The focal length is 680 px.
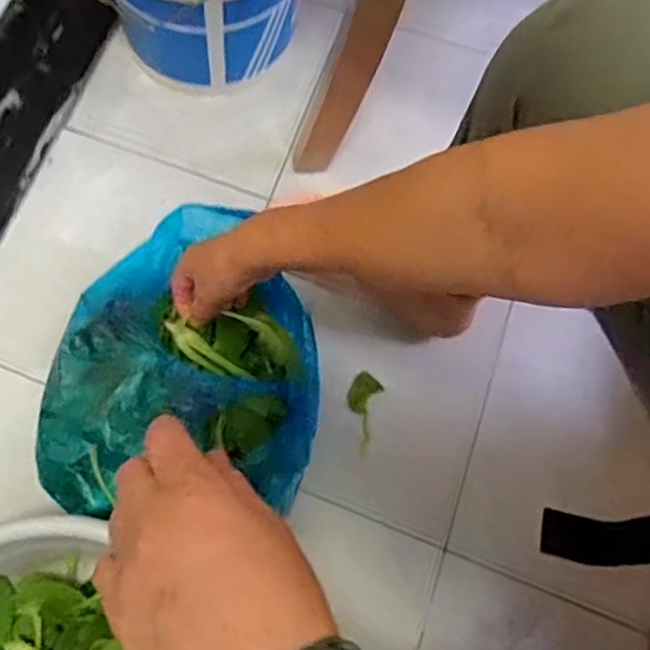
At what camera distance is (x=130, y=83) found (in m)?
0.813

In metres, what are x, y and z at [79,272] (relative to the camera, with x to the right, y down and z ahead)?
(-0.280, -0.060, 0.740)

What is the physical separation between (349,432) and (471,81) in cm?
48.7

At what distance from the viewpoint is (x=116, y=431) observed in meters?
0.587

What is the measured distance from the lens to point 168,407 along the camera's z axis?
60.8cm

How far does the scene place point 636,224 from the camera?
0.286 meters

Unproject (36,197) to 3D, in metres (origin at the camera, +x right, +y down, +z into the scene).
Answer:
(-0.335, -0.147, 0.744)

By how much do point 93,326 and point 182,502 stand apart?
1.276ft

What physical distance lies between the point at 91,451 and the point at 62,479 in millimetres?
36

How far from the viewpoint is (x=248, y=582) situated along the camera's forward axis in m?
0.248

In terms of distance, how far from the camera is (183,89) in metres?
0.805

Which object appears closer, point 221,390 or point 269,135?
point 221,390

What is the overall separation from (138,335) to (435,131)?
0.449m

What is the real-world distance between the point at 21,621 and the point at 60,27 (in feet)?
2.225

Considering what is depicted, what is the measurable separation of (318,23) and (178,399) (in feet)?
1.718

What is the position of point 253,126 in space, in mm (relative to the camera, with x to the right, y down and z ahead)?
(-88, -242, 807)

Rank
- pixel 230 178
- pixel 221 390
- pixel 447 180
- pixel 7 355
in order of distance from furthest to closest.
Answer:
1. pixel 230 178
2. pixel 7 355
3. pixel 221 390
4. pixel 447 180

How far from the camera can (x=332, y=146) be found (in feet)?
2.652

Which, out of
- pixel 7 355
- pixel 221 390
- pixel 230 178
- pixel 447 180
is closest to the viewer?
pixel 447 180

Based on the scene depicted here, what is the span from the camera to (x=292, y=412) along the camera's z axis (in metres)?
0.634

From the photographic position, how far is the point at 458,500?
74.2 cm

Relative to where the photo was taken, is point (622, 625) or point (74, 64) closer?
point (622, 625)
